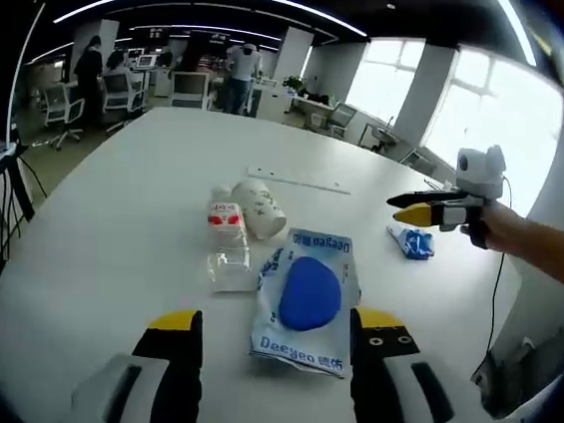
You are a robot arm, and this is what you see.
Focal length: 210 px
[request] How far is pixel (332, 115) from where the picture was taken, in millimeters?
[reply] 3009
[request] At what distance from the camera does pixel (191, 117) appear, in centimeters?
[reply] 76.1
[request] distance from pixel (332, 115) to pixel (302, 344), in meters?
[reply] 3.368
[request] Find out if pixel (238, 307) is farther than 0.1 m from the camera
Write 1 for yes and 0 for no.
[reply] 1
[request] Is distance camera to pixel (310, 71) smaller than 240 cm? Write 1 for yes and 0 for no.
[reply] 0
